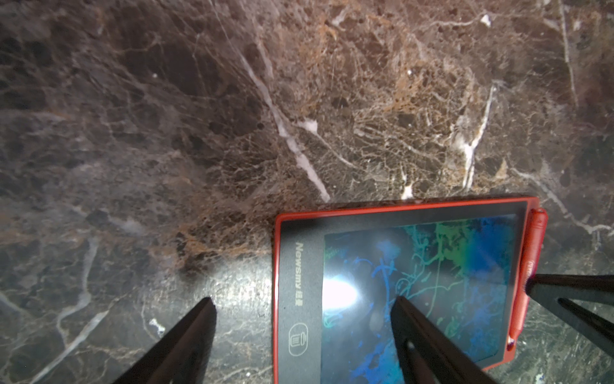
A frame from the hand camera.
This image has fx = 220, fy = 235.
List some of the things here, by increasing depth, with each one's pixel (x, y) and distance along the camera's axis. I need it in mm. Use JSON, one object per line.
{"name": "red lcd writing tablet", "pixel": [339, 276], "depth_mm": 130}
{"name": "red stylus pen", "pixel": [531, 254], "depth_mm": 173}

